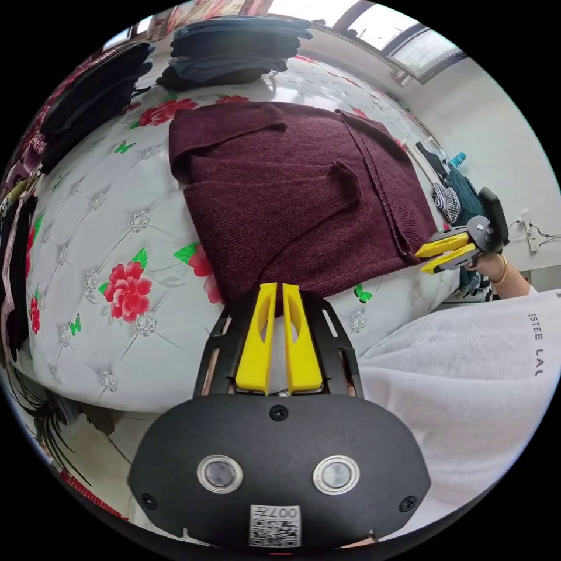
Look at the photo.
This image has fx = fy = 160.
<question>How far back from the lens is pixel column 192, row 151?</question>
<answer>Roughly 15 centimeters.</answer>
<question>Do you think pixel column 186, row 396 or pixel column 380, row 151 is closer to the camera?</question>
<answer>Pixel column 186, row 396 is closer to the camera.</answer>
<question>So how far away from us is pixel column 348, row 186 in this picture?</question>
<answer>It's roughly 21 centimeters from the lens.</answer>
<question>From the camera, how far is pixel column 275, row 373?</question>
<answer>I'd say 18 centimeters.</answer>
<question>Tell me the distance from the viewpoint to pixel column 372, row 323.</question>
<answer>I'd estimate 22 centimeters.</answer>
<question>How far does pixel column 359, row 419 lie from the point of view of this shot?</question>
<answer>I'd say 4 centimeters.</answer>
